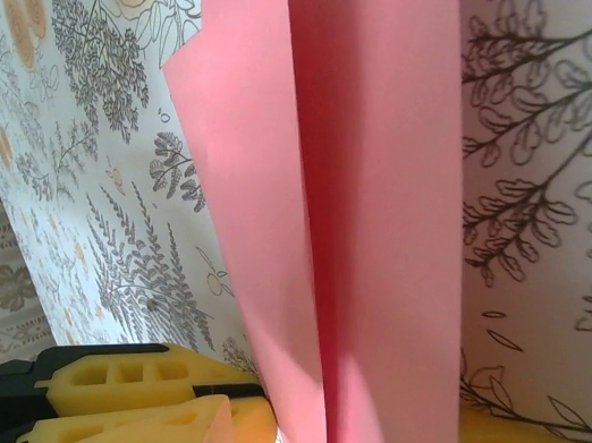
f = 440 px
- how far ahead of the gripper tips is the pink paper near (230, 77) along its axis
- 3.1 cm
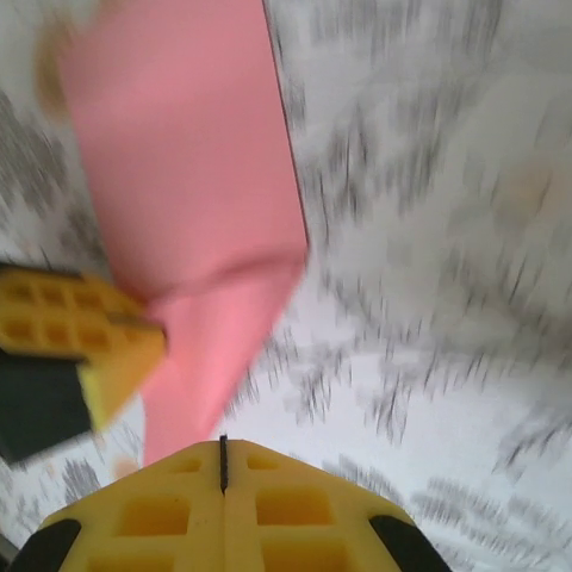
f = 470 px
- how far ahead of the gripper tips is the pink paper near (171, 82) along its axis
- 9.4 cm
